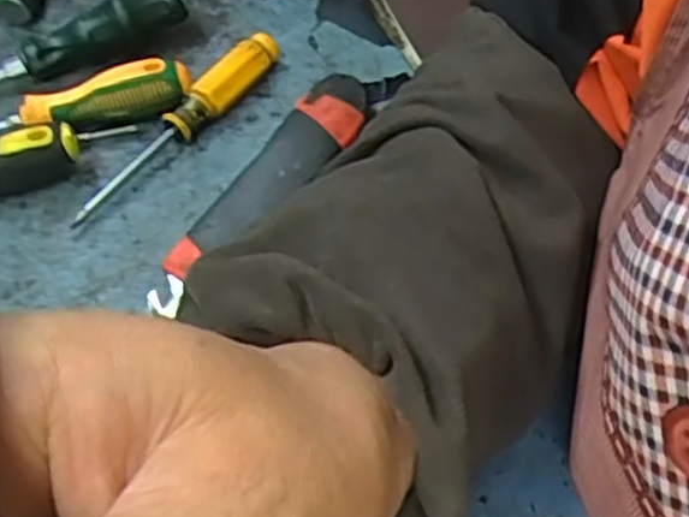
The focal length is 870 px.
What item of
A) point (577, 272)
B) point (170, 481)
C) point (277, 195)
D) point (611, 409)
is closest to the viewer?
point (170, 481)

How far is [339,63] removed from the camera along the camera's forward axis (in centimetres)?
49.7

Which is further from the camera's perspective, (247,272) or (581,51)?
(581,51)

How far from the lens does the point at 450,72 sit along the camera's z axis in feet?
1.07

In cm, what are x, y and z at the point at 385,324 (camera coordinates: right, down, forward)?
(1.0, 1.6, 21.3)

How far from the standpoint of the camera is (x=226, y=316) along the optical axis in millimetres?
232

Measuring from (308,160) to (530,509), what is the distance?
193 millimetres

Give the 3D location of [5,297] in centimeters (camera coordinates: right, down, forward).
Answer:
(-15.9, 1.8, 41.5)

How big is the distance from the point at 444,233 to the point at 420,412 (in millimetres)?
63

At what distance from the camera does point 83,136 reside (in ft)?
1.55

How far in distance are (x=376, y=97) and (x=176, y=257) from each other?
147 mm

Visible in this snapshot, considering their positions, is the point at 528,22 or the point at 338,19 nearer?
the point at 528,22

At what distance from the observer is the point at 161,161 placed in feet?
1.51

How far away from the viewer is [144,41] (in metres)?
0.52

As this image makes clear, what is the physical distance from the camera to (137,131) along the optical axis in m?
0.48

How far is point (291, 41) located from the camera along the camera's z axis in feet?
1.68

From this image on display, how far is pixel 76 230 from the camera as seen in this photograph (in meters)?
0.43

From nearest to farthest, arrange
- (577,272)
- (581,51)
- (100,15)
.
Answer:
(577,272) → (581,51) → (100,15)

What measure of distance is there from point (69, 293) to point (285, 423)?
268 millimetres

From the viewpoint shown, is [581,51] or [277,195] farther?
[277,195]

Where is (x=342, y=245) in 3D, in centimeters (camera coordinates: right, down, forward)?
(-0.1, -0.3, 23.8)

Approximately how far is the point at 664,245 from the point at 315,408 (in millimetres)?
81

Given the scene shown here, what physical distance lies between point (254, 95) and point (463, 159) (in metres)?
0.23
